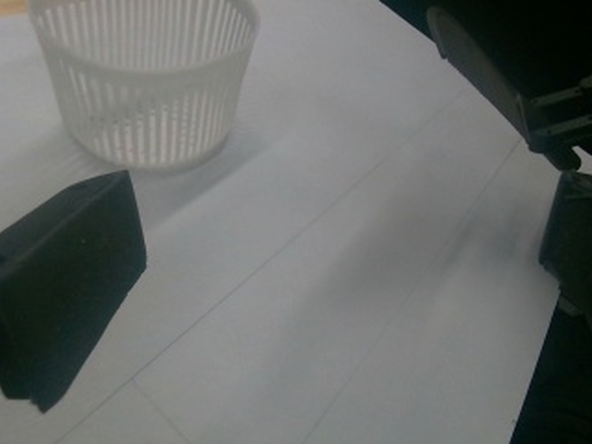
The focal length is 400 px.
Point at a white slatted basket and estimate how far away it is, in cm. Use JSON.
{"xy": [145, 58], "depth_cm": 31.3}
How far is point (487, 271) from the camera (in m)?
0.346
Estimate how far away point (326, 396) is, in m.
0.242
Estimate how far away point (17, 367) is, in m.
0.055
